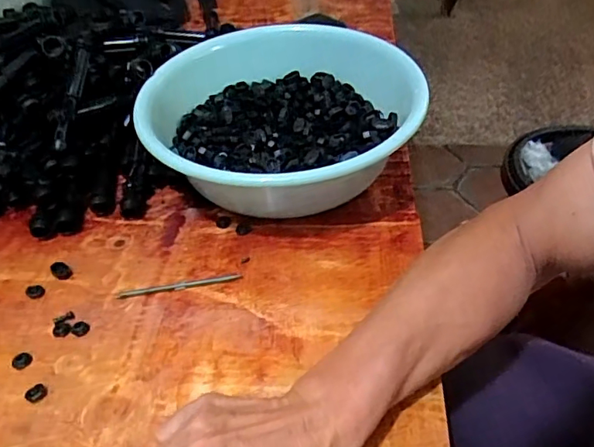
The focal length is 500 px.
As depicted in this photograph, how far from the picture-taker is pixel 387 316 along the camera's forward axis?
36.6 cm

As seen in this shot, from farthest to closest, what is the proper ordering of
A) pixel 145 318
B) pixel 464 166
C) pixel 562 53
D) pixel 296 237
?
pixel 562 53 > pixel 464 166 > pixel 296 237 > pixel 145 318

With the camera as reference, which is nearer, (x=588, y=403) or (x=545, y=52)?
(x=588, y=403)

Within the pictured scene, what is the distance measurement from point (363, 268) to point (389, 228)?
0.197ft

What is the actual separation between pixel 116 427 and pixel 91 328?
0.326 ft

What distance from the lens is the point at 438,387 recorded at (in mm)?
386

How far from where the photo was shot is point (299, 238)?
0.510m

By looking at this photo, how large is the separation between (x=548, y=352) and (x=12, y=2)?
0.861 m

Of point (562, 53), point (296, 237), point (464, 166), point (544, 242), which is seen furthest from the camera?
point (562, 53)

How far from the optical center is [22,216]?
0.556 metres

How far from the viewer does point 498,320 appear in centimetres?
38.3

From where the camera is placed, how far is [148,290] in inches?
18.52

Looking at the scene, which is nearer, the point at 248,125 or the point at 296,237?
the point at 296,237

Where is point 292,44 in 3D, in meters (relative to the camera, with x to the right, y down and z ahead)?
(-0.005, -0.225, 0.633)

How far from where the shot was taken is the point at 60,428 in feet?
1.250

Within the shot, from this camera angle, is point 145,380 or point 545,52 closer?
point 145,380

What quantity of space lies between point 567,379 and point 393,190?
0.807 ft

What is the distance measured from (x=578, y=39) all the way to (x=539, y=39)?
14.3 centimetres

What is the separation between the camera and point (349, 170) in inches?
17.36

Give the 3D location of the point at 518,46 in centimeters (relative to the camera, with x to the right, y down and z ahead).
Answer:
(91.3, -73.0, 207.7)

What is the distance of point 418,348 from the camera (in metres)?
0.358

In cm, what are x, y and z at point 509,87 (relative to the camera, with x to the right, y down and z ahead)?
(78.0, -49.7, 185.2)

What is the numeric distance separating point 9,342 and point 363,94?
1.509ft
